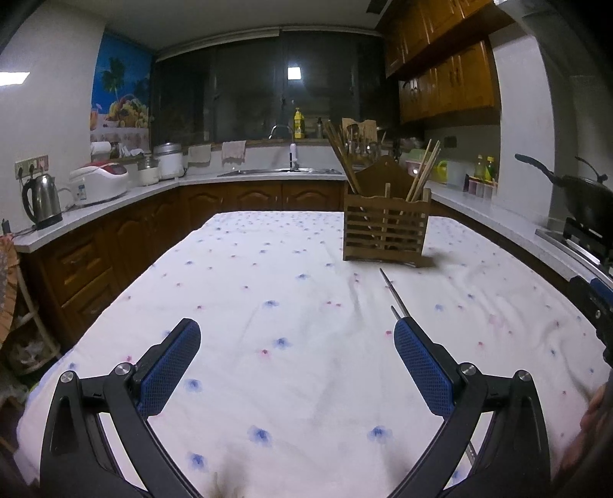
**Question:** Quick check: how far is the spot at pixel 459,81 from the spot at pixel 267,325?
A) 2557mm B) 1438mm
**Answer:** B)

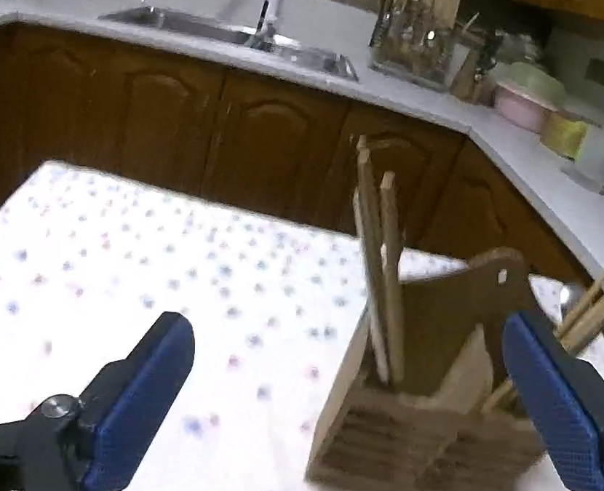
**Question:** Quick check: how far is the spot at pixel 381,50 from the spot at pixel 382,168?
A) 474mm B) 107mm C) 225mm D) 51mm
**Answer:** A)

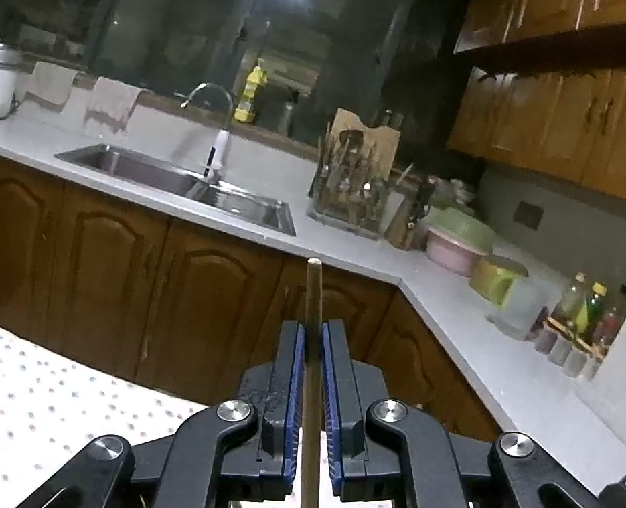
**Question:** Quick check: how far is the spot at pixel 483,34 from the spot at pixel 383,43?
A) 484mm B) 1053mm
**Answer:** A)

